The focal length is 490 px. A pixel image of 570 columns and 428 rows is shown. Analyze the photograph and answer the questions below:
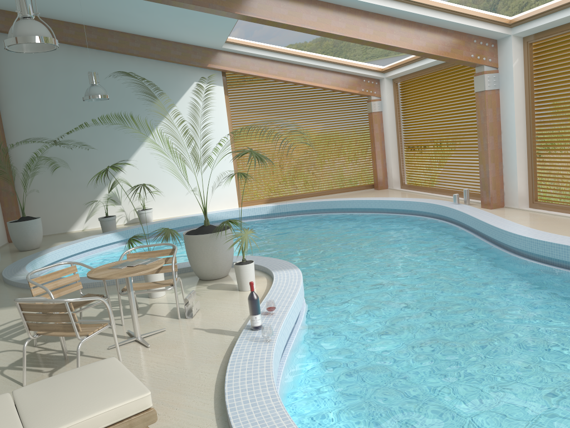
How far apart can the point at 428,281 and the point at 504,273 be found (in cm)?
96

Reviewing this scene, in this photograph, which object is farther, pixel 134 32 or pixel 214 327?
pixel 134 32

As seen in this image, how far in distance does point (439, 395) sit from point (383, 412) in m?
0.46

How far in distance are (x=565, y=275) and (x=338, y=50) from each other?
49.4 feet

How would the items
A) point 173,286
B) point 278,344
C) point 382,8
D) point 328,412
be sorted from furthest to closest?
point 382,8 > point 173,286 > point 278,344 > point 328,412

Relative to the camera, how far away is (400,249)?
26.6 ft

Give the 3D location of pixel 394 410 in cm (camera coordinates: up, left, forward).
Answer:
(-140, -78, 352)

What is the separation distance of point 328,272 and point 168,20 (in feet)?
21.8

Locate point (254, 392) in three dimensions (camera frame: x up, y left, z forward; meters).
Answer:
(-1.20, 0.21, 3.32)

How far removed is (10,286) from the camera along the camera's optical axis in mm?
7483

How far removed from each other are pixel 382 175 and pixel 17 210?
9546mm

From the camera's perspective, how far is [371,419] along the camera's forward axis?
345 centimetres

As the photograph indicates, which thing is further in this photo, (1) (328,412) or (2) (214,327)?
(2) (214,327)

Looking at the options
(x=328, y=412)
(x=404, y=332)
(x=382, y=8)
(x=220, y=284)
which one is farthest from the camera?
(x=382, y=8)

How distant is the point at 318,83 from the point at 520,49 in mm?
5713

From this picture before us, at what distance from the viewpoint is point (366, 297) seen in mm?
5948

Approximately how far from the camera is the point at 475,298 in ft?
18.1

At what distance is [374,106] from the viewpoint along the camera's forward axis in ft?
45.1

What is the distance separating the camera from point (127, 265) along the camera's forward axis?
15.2 ft

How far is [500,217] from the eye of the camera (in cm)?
807

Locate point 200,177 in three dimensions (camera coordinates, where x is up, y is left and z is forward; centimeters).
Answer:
(97, 226, 1315)

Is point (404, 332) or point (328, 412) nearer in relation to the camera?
point (328, 412)

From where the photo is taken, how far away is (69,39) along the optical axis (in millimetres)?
11711
